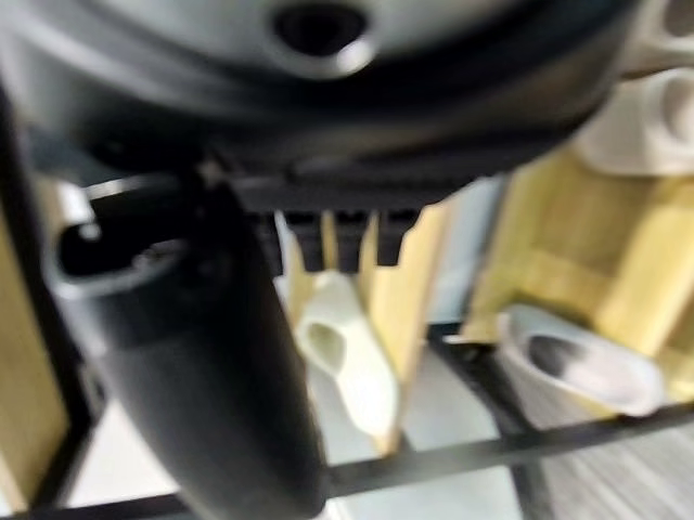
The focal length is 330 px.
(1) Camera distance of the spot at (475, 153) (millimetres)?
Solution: 56 millimetres
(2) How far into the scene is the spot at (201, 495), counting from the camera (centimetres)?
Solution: 7.8 centimetres
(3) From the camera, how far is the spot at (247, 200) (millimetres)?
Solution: 73 millimetres
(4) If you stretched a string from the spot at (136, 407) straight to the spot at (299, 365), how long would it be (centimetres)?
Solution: 3.6 centimetres
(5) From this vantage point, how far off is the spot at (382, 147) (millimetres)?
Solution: 54 millimetres
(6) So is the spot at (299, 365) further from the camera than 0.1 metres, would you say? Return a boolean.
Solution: False
